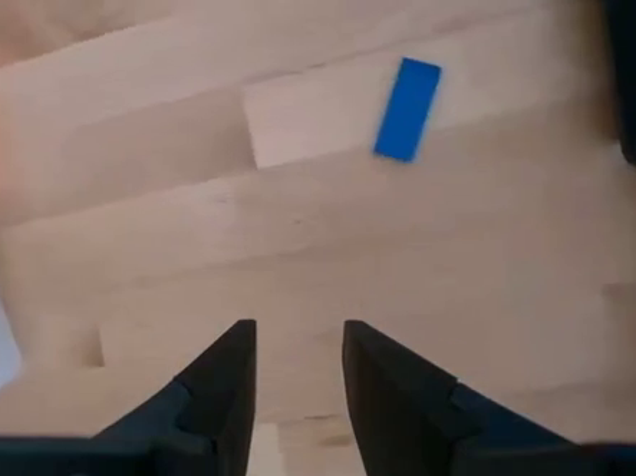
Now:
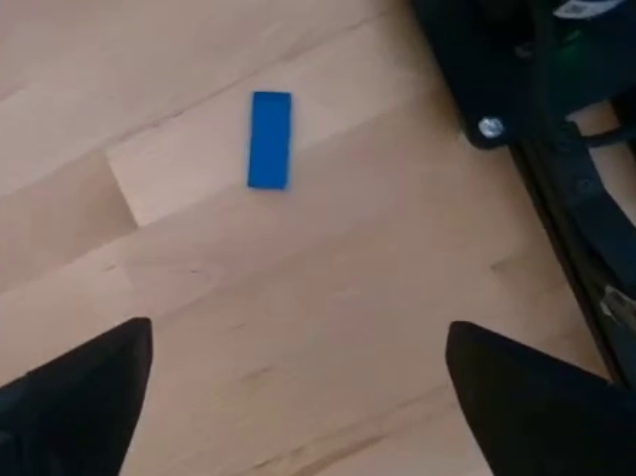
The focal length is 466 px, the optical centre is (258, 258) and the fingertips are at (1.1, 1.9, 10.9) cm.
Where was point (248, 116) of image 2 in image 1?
[390, 82]
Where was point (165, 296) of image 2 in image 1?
[264, 239]
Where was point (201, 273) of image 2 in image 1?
[303, 225]
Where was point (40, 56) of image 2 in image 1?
out of view
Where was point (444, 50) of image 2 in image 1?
[626, 51]
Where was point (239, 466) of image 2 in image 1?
[293, 414]
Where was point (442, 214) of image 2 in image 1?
[567, 223]
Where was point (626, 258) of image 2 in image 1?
out of view
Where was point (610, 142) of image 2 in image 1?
out of view
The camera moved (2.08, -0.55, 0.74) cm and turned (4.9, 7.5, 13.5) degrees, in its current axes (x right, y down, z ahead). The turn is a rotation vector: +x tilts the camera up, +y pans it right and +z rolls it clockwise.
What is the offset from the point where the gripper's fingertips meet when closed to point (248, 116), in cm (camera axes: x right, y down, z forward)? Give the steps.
Match in image 1: (390, 82)
Lens distortion: small
Corrected for the turn = (390, 82) rotated by (-4.9, -7.5, -13.5) degrees = (286, 112)
Shift in x = 286 - 248 = 38 px
Pixels from centre = 286 - 258 = 28 px
Depth = (focal length * move right - pixels from centre * move ahead) / shift = (466 * 2.08 - 28 * 0.74) / 38 = (969.28 - 20.72) / 38 = 948.56 / 38 = 25.0 cm
Right of the camera = (x - centre x) * depth / focal length = (248 - 258) * 25.0 / 466 = -0.5 cm
Down from the camera = (y - centre y) * depth / focal length = (116 - 258) * 25.0 / 466 = -7.6 cm
Offset = (right, down, depth) - fingertips = (-0.5, -7.6, 25.0) - (1.1, 1.9, 10.9) = (-1.6, -9.5, 14.1) cm
Between the fingers? no
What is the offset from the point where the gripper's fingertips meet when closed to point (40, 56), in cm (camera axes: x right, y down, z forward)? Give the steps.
Match in image 1: out of view, so can't triangulate
Estimated depth ~ 24.2 cm
Right of the camera = (x - centre x) * depth / focal length = (40 - 258) * 24.2 / 466 = -11.3 cm
Down from the camera = (y - centre y) * depth / focal length = (56 - 258) * 24.2 / 466 = -10.5 cm
Offset = (right, down, depth) - fingertips = (-11.3, -10.5, 24.2) - (1.1, 1.9, 10.9) = (-12.4, -12.4, 13.3) cm
Between the fingers? no
